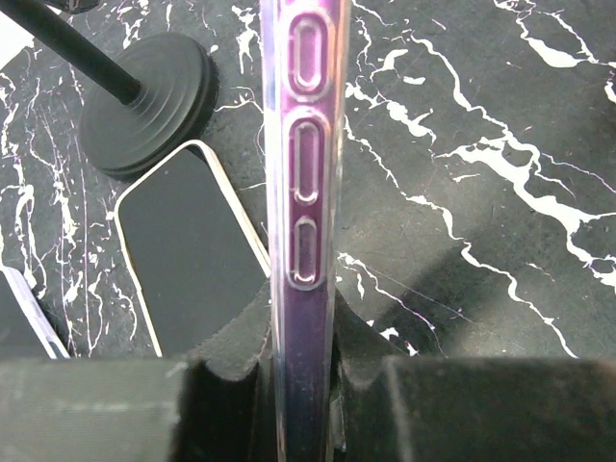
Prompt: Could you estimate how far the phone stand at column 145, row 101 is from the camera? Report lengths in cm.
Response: About 27.6 cm from the camera.

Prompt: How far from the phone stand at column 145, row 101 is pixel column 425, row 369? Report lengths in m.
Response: Just about 0.287 m.

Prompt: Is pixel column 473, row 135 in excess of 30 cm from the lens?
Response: Nope

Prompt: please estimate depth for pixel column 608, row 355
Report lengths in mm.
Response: 150 mm.

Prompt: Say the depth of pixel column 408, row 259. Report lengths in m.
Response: I'd say 0.191 m.

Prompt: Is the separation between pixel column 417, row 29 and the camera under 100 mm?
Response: Nope

